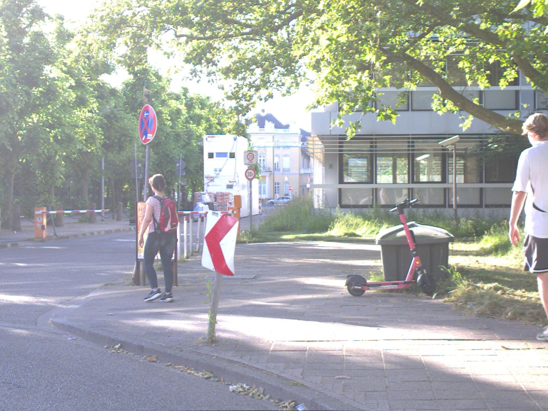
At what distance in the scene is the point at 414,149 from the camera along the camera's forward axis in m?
45.4

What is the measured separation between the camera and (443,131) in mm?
44610

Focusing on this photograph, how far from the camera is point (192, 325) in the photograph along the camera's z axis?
38.9ft

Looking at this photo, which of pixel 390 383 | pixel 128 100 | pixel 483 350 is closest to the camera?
pixel 390 383

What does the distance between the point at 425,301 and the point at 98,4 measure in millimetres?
16453

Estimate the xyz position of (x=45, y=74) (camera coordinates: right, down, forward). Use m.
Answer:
(-8.83, -5.05, 45.26)

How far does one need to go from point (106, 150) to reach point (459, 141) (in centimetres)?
2145

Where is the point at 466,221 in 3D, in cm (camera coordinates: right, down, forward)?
(622, 50, 3788)

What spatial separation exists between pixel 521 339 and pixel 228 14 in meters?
19.1

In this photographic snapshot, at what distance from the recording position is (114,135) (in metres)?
53.7

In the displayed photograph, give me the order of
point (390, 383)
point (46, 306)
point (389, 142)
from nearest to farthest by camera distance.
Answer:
point (390, 383), point (46, 306), point (389, 142)

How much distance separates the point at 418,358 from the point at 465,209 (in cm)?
2897

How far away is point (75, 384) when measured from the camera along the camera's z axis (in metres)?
9.01

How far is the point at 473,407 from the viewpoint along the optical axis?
293 inches

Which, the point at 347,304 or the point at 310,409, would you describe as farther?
the point at 347,304

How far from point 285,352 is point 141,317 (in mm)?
3866

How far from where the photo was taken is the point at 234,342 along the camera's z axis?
34.5 feet

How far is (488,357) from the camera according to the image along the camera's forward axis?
31.3 ft

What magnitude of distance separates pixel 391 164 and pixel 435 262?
30405 millimetres

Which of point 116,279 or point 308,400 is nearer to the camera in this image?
point 308,400

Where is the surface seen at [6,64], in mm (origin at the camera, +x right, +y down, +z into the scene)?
(-9381, -4898, 41046)

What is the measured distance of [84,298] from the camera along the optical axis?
1653cm

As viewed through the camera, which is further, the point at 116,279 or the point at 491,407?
the point at 116,279
